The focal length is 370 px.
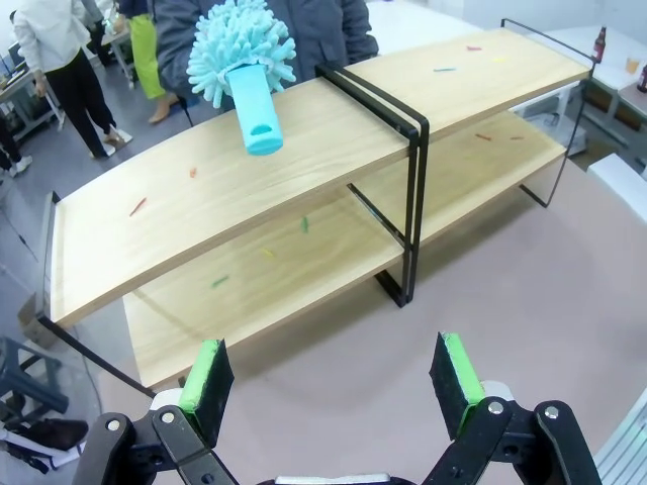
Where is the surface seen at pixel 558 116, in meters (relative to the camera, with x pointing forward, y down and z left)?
(1.531, -0.674, -1.205)

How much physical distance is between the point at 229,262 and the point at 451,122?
351 millimetres

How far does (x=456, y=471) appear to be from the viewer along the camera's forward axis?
2.73 inches

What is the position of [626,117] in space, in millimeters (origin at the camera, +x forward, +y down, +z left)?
(2028, -1018, -2361)

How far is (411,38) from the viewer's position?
4.183 ft

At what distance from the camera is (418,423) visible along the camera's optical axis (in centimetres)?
49.5

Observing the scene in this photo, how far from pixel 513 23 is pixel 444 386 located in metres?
0.685

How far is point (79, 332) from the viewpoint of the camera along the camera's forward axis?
147.1 cm

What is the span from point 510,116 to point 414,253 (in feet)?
1.313

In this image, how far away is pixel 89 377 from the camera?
1.404m

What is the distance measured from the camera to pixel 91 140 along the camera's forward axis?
2483 mm

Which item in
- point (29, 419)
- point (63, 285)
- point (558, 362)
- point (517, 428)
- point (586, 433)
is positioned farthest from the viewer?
point (29, 419)

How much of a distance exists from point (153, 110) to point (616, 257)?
11.558 ft

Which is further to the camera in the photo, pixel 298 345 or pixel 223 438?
pixel 298 345

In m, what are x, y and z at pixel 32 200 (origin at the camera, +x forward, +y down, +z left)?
(2.501, -0.419, 2.568)

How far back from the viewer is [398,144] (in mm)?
350

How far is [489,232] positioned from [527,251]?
0.085 meters

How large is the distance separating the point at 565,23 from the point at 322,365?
2394mm

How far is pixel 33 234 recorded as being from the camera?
220.9 cm

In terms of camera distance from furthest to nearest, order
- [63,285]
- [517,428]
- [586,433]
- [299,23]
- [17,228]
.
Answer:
[17,228] > [299,23] > [586,433] > [63,285] > [517,428]

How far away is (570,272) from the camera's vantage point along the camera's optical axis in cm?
60.0

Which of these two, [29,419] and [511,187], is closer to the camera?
[511,187]

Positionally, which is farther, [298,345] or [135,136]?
[135,136]
